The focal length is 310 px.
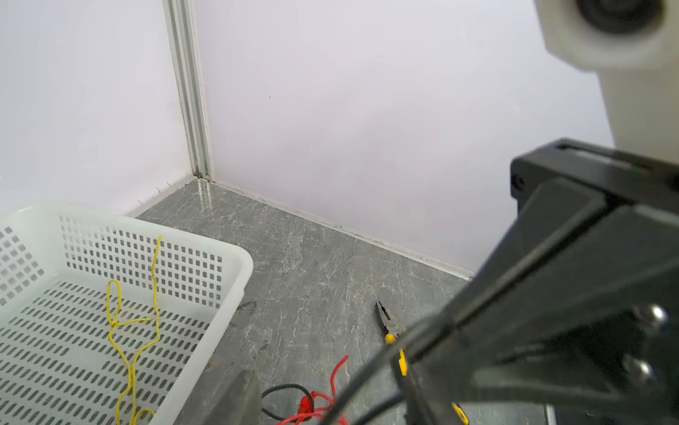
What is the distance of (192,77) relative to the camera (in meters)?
0.628

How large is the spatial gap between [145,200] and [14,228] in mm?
246

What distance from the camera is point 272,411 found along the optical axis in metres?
0.359

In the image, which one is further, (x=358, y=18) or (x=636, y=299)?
(x=358, y=18)

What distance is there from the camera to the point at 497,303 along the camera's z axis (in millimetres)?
97

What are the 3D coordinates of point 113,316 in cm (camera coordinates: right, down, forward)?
(-30.7, 13.1, 41.1)

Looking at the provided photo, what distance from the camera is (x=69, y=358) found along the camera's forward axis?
362 mm

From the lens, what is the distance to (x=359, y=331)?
17.84 inches

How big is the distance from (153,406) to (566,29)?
1.439 ft

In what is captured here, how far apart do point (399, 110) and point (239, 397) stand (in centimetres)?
51.2

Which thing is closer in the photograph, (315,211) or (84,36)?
(84,36)

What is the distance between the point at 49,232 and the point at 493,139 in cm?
67.3

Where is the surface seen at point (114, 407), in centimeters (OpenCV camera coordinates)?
(-24.4, 19.7, 32.9)

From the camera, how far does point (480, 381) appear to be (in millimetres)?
96

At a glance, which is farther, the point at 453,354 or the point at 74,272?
the point at 74,272

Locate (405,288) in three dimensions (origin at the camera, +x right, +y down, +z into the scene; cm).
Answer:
(10.9, 11.8, 52.6)

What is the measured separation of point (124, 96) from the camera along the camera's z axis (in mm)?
538

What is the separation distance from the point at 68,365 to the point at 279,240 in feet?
1.069

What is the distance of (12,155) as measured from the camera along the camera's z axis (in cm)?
41.1

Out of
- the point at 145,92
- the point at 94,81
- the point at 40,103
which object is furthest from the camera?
the point at 145,92

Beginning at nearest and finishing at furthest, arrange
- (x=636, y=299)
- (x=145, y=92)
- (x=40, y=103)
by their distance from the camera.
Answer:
1. (x=636, y=299)
2. (x=40, y=103)
3. (x=145, y=92)

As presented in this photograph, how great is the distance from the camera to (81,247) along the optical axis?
1.420 ft

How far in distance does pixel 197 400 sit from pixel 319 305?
194mm
